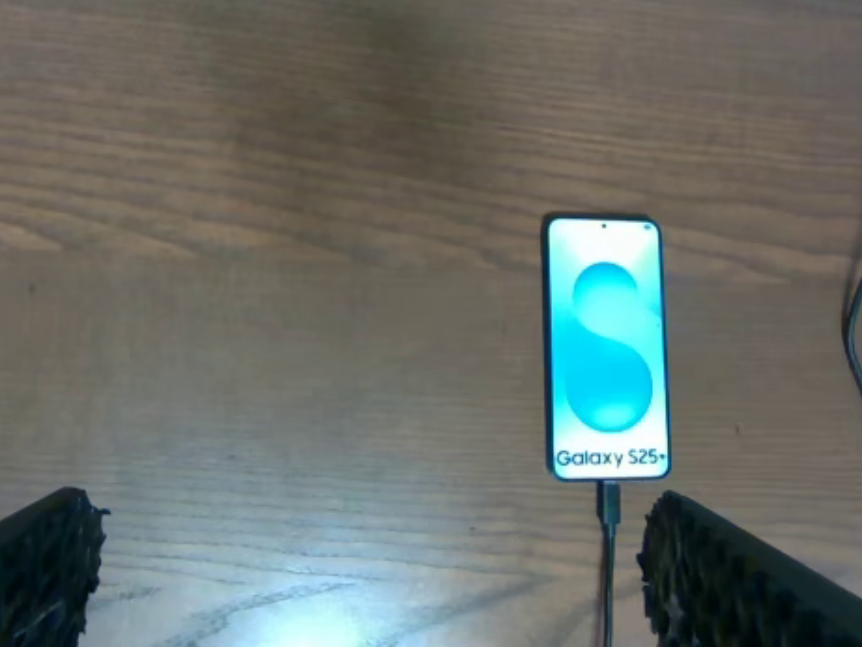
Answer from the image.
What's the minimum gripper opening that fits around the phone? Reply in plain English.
The true width of the phone is 7.4 cm.
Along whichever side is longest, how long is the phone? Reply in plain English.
Measured along its longest side, the phone is about 15.8 cm.
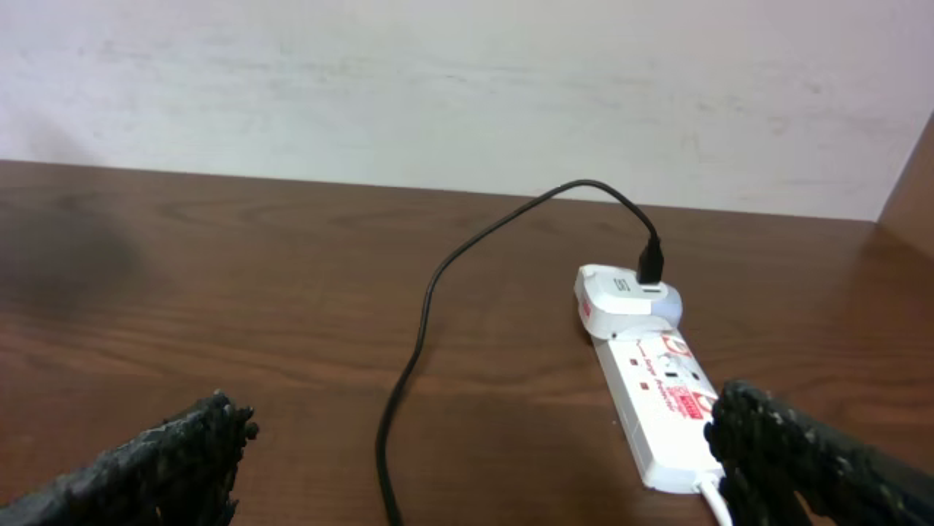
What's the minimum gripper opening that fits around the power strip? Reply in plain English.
The true width of the power strip is 6.4 cm.
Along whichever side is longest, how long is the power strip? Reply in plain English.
Measured along its longest side, the power strip is about 15.6 cm.
